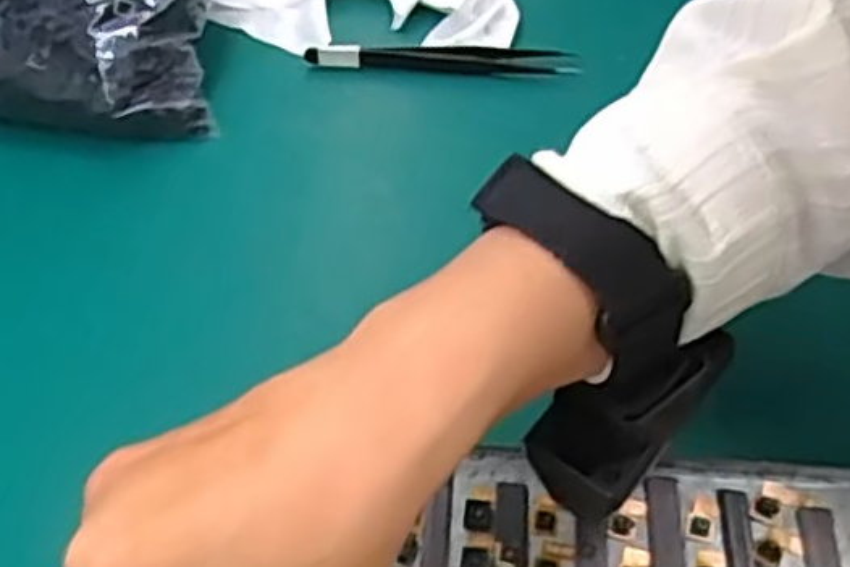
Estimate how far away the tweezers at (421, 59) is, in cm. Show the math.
Edges: (303, 59), (573, 59)
Physical size across the line of sight ~ 12.7 cm
Size in pixels = 573 - 303 = 270 px
Focal length ~ 1030 px
Depth = focal length * physical size / size in pixels = 1030 * 12.7 / 270 = 48.4 cm
